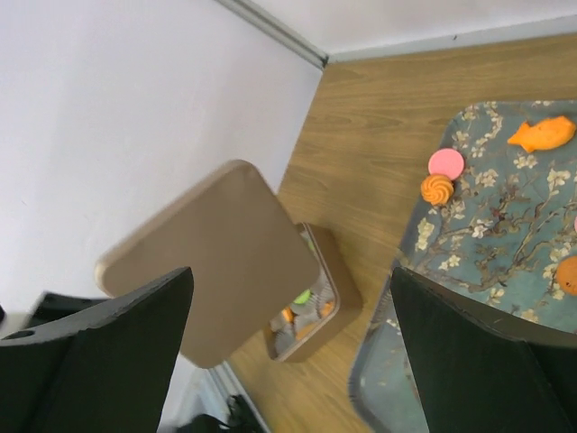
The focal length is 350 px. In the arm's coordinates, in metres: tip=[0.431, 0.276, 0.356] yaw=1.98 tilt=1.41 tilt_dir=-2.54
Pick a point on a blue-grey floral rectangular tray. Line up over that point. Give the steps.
Blue-grey floral rectangular tray: at (493, 245)
Where the gripper would land: (550, 326)
Offset right in the image ≈ -0.031 m
Offset up in the image ≈ 0.092 m
Image right, in the arm's axes = (cos(yaw), sin(yaw)) = (cos(1.98), sin(1.98)) = (-0.398, 0.917)
Image up, in the arm's axes = (-sin(yaw), cos(yaw)) = (-0.917, -0.398)
Move = offset right × image right + offset up × image up = -0.031 × (-0.398, 0.917) + 0.092 × (-0.917, -0.398) = (-0.072, -0.065) m
Goal = tip + move = (0.431, 0.276) + (-0.072, -0.065) = (0.359, 0.211) m
Distance to move = √((-0.072)² + (-0.065)²) = 0.097 m
Lined up before the move (within 0.02 m)? 0.097 ≥ 0.02, so no
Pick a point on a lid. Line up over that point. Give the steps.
Lid: at (229, 230)
Where the gripper would land: (550, 326)
Offset right in the image ≈ -0.175 m
Offset up in the image ≈ 0.088 m
Image right, in the arm's axes = (cos(yaw), sin(yaw)) = (cos(1.98), sin(1.98)) = (-0.398, 0.917)
Image up, in the arm's axes = (-sin(yaw), cos(yaw)) = (-0.917, -0.398)
Move = offset right × image right + offset up × image up = -0.175 × (-0.398, 0.917) + 0.088 × (-0.917, -0.398) = (-0.011, -0.195) m
Goal = tip + move = (0.431, 0.276) + (-0.011, -0.195) = (0.420, 0.081) m
Distance to move = √((-0.011)² + (-0.195)²) = 0.195 m
Lined up before the move (within 0.02 m)? 0.195 ≥ 0.02, so no
